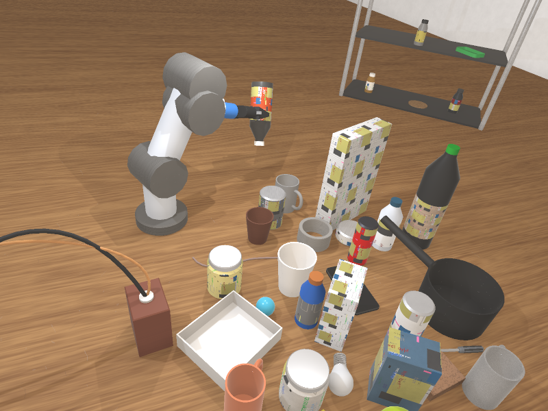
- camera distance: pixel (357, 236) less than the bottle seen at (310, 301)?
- No
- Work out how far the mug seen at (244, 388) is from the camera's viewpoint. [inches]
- Approx. 28.2 inches
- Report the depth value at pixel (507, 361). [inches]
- Approx. 29.6 inches
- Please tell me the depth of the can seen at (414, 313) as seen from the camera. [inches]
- Approx. 30.7 inches
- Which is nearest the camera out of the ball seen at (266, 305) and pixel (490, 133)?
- The ball seen at (266, 305)
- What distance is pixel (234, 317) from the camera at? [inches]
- Approx. 34.1 inches
